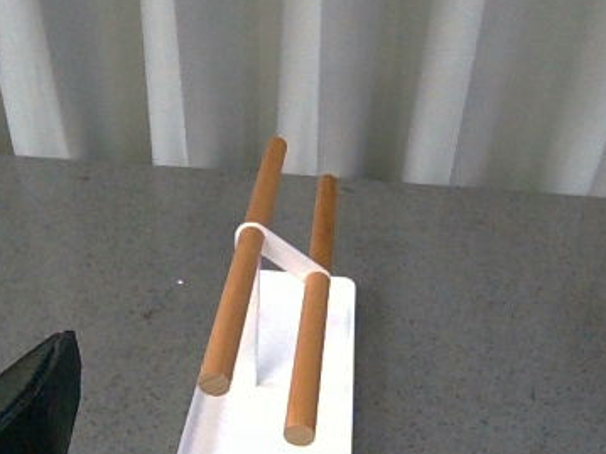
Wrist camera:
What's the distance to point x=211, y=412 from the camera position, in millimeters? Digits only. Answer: 440
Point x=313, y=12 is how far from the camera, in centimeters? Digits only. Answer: 63.2
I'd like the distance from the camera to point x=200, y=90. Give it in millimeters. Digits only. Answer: 684
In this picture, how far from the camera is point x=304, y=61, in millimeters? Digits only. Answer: 665
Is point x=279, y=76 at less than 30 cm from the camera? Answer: no
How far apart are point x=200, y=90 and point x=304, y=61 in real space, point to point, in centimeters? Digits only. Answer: 11.1
